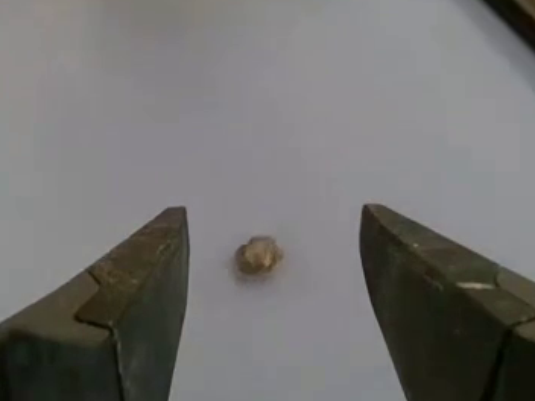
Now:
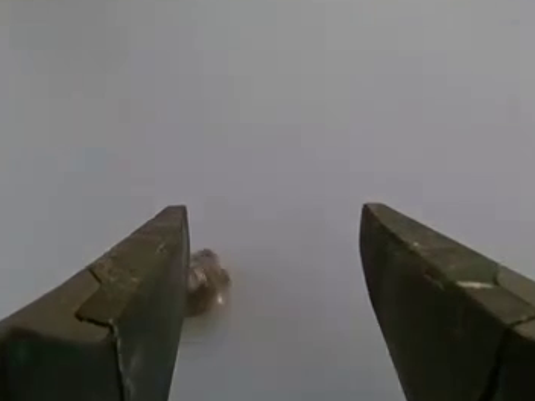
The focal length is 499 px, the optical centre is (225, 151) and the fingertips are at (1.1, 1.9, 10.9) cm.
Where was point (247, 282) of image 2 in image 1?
[297, 260]
